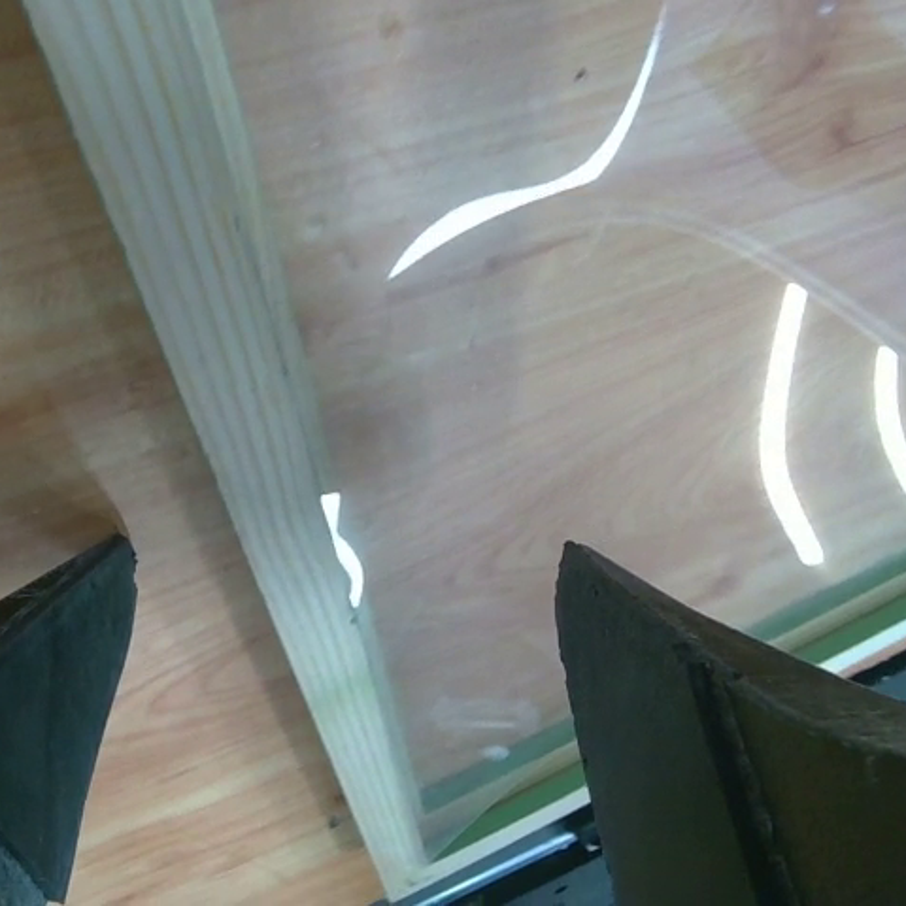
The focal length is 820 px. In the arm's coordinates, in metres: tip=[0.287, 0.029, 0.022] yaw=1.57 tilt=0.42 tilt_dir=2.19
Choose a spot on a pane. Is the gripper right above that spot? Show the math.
Pane: pixel (754, 348)
Where the gripper would land: (316, 507)
Error right in the picture ≈ 0.107 m
Error up in the picture ≈ 0.014 m
Picture right, in the arm's axes = (cos(yaw), sin(yaw)) = (cos(1.57), sin(1.57)) = (0.001, 1.000)
Picture up, in the arm's axes = (-sin(yaw), cos(yaw)) = (-1.000, 0.001)
Move = error right * picture right + error up * picture up = 0.107 * (0.001, 1.000) + 0.014 * (-1.000, 0.001) = (-0.014, 0.107) m
Goal = tip + move = (0.287, 0.029) + (-0.014, 0.107) = (0.273, 0.136) m
Distance to move = sqrt((-0.014)^2 + 0.107^2) = 0.108 m
Lined up (within 0.02 m)? 0.108 >= 0.02, so no
